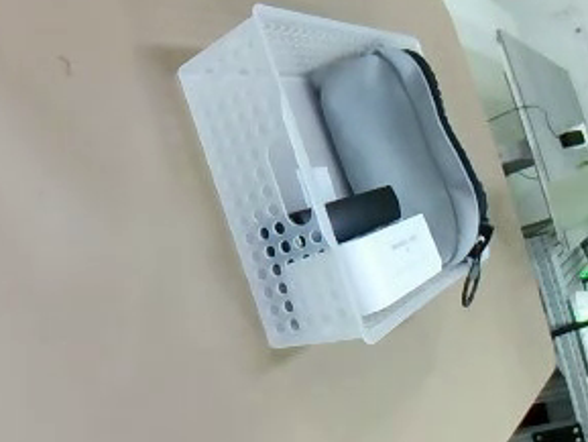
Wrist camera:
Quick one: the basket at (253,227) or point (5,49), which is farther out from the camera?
The basket at (253,227).
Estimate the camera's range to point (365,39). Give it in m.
0.594 m.
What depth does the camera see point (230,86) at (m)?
0.456 m.
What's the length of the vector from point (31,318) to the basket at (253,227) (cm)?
17.2 cm.
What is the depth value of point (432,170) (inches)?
23.5 in.
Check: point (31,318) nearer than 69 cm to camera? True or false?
True.
